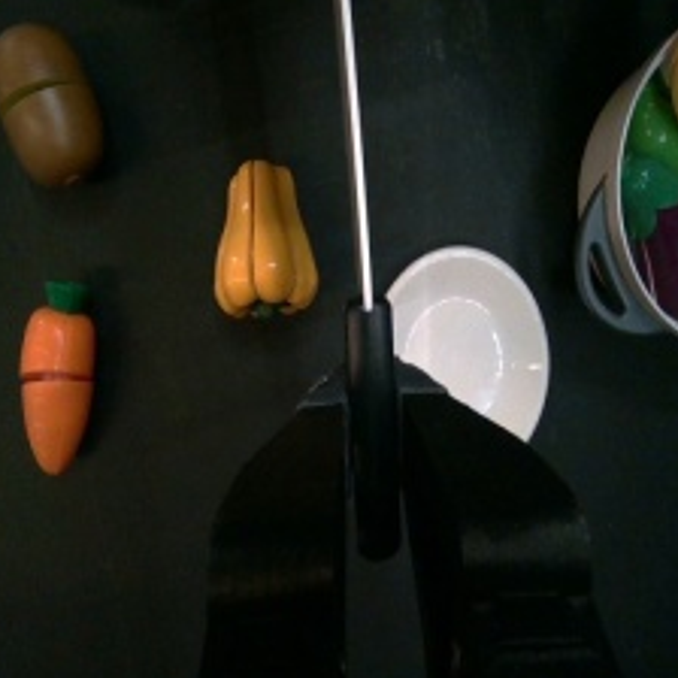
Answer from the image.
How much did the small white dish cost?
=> Can't tell from the photo.
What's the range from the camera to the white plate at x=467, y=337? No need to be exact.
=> From the lens, the white plate at x=467, y=337 is about 11 inches away.
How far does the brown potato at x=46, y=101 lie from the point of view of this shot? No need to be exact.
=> In camera coordinates, the brown potato at x=46, y=101 has a depth of 10 inches.
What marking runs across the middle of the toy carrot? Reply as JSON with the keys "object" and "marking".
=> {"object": "toy carrot", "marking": "a dark line running across it"}
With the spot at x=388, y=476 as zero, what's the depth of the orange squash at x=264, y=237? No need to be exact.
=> In this image, the orange squash at x=264, y=237 is behind the spot at x=388, y=476 by roughly 6 inches.
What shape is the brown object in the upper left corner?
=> It is a rounded, elongated oval, a bit like an egg.
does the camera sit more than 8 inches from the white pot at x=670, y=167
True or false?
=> True.
